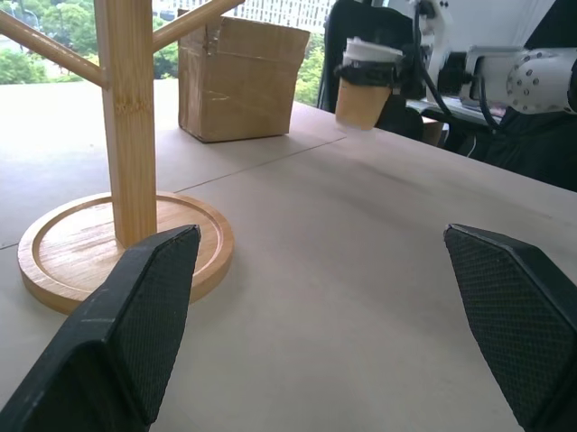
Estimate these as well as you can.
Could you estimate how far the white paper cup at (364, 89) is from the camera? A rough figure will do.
40 cm
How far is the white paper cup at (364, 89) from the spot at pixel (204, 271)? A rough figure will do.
29 cm
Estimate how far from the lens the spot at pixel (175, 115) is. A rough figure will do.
54 cm
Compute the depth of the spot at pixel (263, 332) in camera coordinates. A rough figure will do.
19 cm
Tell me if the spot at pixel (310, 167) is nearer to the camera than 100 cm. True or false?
True
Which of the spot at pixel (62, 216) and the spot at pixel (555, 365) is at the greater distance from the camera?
The spot at pixel (62, 216)
